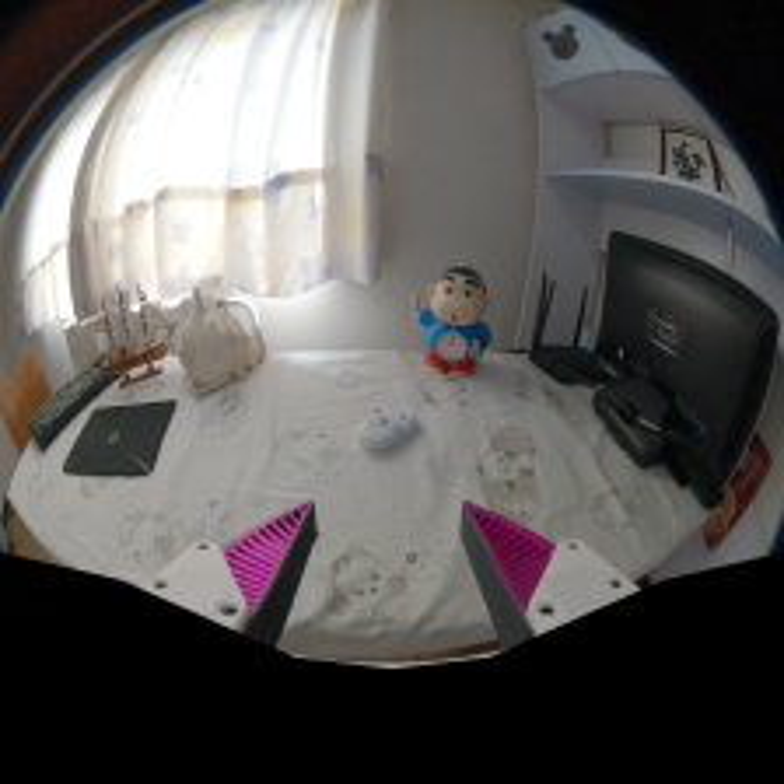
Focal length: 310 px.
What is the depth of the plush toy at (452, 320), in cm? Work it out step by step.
Actual size ~ 21.6 cm
Edges: (448, 267), (457, 372)
Size in pixels = sqrt((457 - 448)**2 + (372 - 267)**2) = 105 px
Depth = focal length * actual size / size in pixels = 310 * 21.6 / 105 = 63.8 cm
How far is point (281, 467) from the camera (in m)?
0.389
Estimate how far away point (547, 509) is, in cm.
34.8
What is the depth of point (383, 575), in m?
0.271
